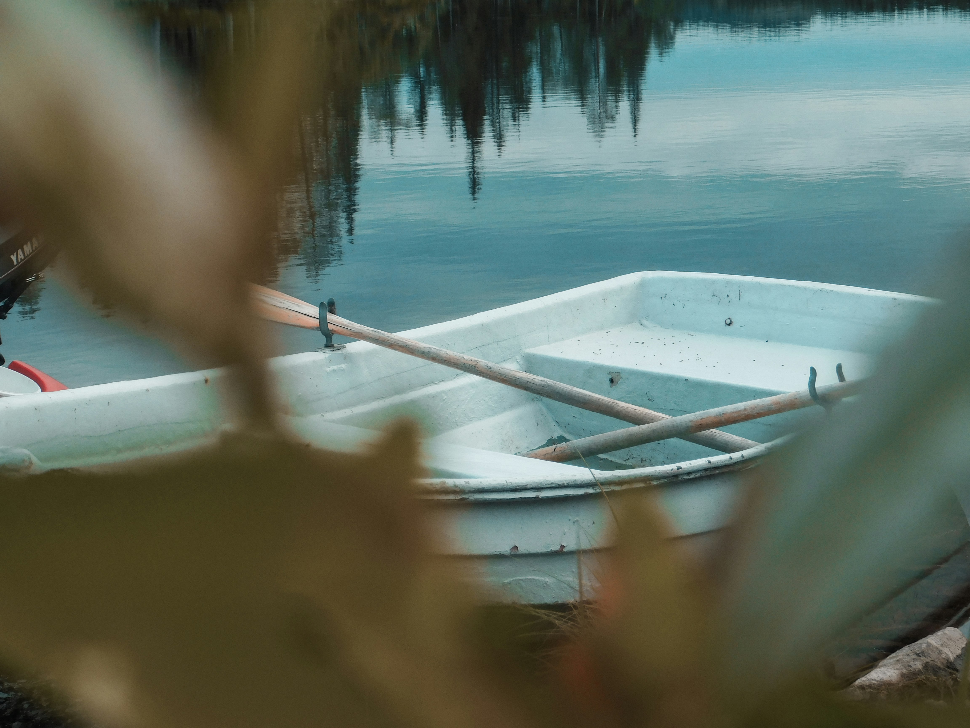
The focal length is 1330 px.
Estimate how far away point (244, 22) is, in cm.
144.5
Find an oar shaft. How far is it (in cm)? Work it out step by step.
Position in the image: (486, 368)
Edge pixels: (257, 298), (754, 446)
Span in the image = sqrt((754 - 257)**2 + (446 - 298)**2) = 519 px
Physical span ~ 145.0 cm
Distance from the camera = focal length * physical span / span in the image = 1330 * 145.0 / 519 = 371.6 cm
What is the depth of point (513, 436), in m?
4.073
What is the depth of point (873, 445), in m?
1.410
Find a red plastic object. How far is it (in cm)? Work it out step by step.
Position in the image: (37, 377)
Edge pixels: (11, 362), (66, 388)
Span in the image = sqrt((66 - 11)**2 + (388 - 362)**2) = 61 px
Physical span ~ 19.0 cm
Distance from the camera = focal length * physical span / span in the image = 1330 * 19.0 / 61 = 414.3 cm
